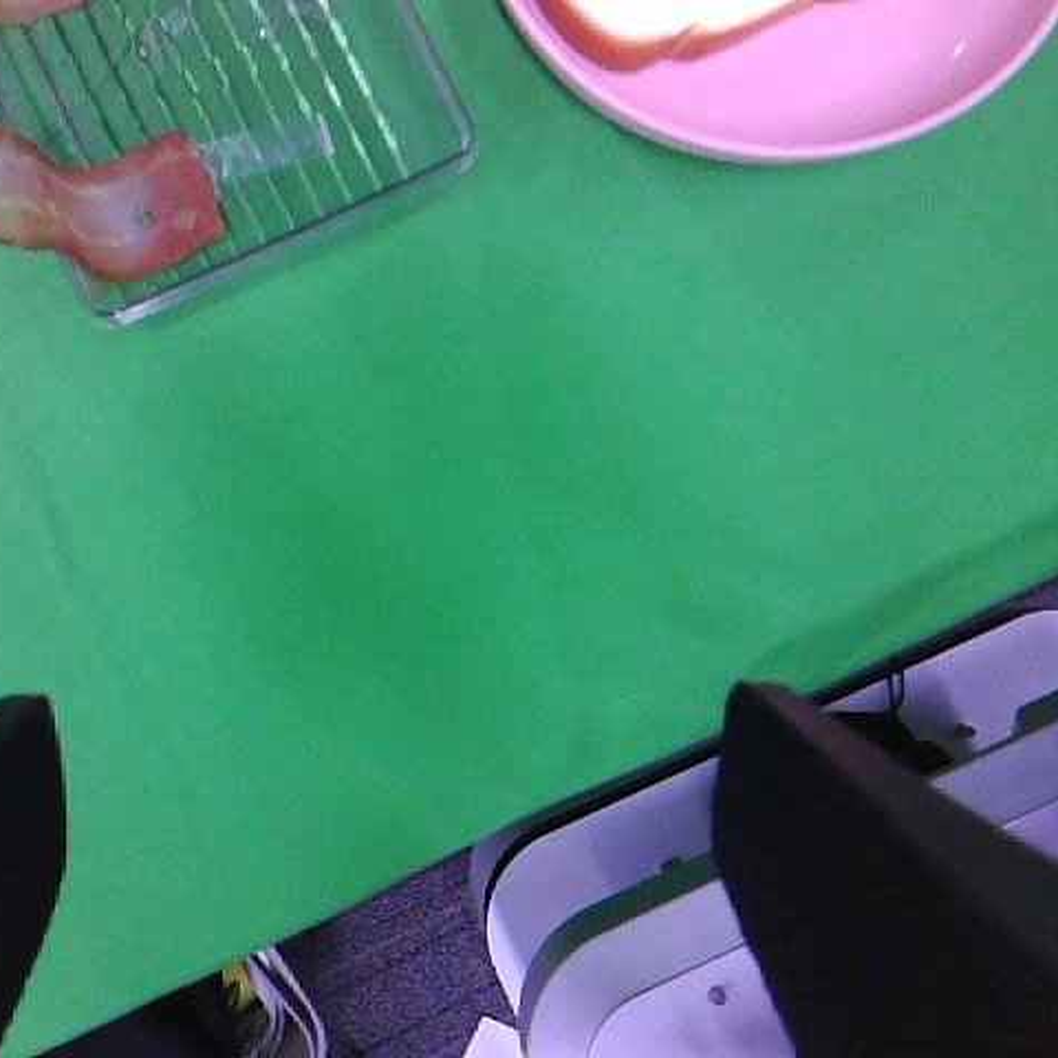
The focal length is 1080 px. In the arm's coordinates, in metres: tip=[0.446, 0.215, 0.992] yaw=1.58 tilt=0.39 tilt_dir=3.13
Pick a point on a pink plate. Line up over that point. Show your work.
Pink plate: pixel (847, 76)
Where the gripper would land: (361, 590)
Gap right in the image ≈ 0.169 m
Gap up in the image ≈ 0.185 m
Image right, in the arm's axes = (cos(yaw), sin(yaw)) = (cos(1.58), sin(1.58)) = (-0.009, 1.000)
Image up, in the arm's axes = (-sin(yaw), cos(yaw)) = (-1.000, -0.009)
Move = gap right × image right + gap up × image up = 0.169 × (-0.009, 1.000) + 0.185 × (-1.000, -0.009) = (-0.187, 0.167) m
Target = tip + move = (0.446, 0.215) + (-0.187, 0.167) = (0.259, 0.382) m
Length of the move = √((-0.187)² + 0.167²) = 0.251 m
Lined up before the move (within 0.02 m)? 0.251 ≥ 0.02, so no
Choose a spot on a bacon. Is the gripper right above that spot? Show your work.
Bacon: pixel (128, 219)
Where the gripper would land: (361, 590)
Gap right in the image ≈ -0.083 m
Gap up in the image ≈ 0.127 m
Image right, in the arm's axes = (cos(yaw), sin(yaw)) = (cos(1.58), sin(1.58)) = (-0.009, 1.000)
Image up, in the arm's axes = (-sin(yaw), cos(yaw)) = (-1.000, -0.009)
Move = gap right × image right + gap up × image up = -0.083 × (-0.009, 1.000) + 0.127 × (-1.000, -0.009) = (-0.126, -0.084) m
Target = tip + move = (0.446, 0.215) + (-0.126, -0.084) = (0.320, 0.131) m
Length of the move = √((-0.126)² + (-0.084)²) = 0.151 m
Lined up (within 0.02 m)? 0.151 ≥ 0.02, so no
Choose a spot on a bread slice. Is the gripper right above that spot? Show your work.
Bread slice: pixel (627, 45)
Where the gripper would land: (361, 590)
Gap right in the image ≈ 0.086 m
Gap up in the image ≈ 0.186 m
Image right, in the arm's axes = (cos(yaw), sin(yaw)) = (cos(1.58), sin(1.58)) = (-0.009, 1.000)
Image up, in the arm's axes = (-sin(yaw), cos(yaw)) = (-1.000, -0.009)
Move = gap right × image right + gap up × image up = 0.086 × (-0.009, 1.000) + 0.186 × (-1.000, -0.009) = (-0.187, 0.084) m
Target = tip + move = (0.446, 0.215) + (-0.187, 0.084) = (0.259, 0.299) m
Length of the move = √((-0.187)² + 0.084²) = 0.205 m
Lined up (within 0.02 m)? 0.205 ≥ 0.02, so no
